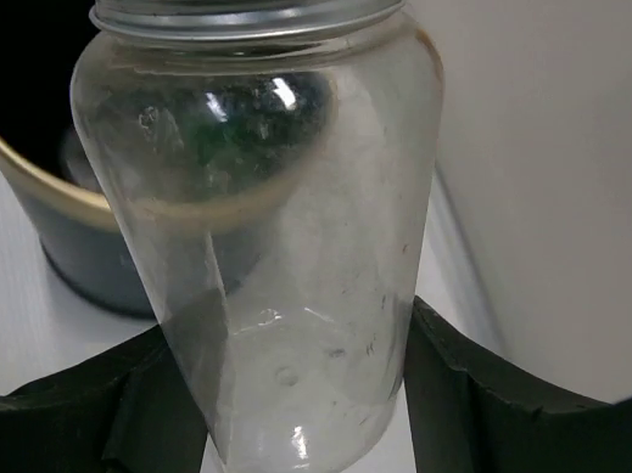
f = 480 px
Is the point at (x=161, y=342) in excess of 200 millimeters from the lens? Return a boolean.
false
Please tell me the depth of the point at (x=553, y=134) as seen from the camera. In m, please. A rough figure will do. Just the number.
0.48
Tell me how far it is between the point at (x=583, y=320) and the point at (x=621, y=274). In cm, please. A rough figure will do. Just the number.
7
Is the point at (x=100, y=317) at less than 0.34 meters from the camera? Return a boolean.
false
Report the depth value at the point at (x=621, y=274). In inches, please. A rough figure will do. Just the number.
17
